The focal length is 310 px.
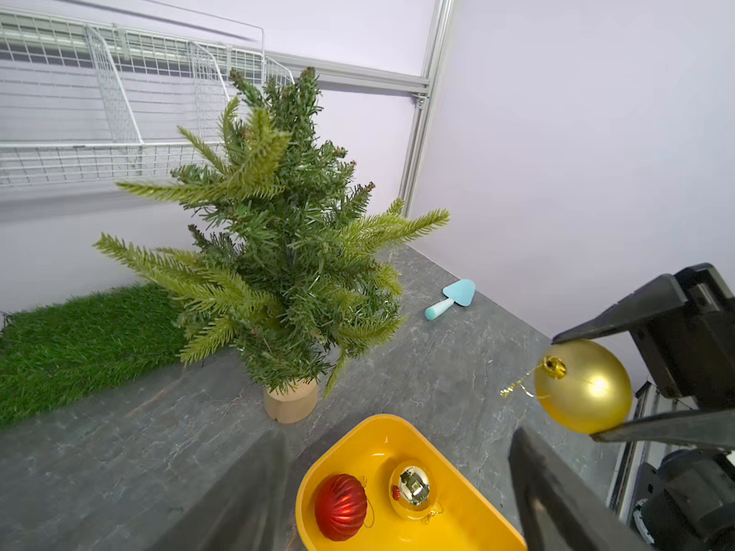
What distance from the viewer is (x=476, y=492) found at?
13.39 inches

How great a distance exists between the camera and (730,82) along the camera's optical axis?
1.390 feet

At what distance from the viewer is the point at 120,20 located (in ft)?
1.335

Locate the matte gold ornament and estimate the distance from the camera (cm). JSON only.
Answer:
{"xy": [582, 384], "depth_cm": 17.0}

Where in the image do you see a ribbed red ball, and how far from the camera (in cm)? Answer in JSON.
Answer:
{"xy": [340, 506], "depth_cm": 33.1}

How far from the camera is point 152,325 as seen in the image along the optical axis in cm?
50.9

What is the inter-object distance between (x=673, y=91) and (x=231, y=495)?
75.1cm

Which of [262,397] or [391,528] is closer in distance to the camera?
[391,528]

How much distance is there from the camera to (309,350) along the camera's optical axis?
0.310m

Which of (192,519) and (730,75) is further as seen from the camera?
(730,75)

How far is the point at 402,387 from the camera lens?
0.517m

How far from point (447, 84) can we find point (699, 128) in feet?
1.673

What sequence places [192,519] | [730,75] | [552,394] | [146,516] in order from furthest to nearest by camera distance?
[730,75] > [146,516] > [552,394] > [192,519]

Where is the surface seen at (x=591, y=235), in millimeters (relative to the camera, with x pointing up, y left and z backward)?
(77, -462, -597)

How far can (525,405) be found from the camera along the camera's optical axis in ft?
1.698

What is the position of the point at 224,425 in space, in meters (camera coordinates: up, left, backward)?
(-0.189, 0.190, -0.437)

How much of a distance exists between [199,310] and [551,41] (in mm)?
748

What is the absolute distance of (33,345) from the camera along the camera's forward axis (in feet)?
1.475

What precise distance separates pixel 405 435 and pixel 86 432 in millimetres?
393
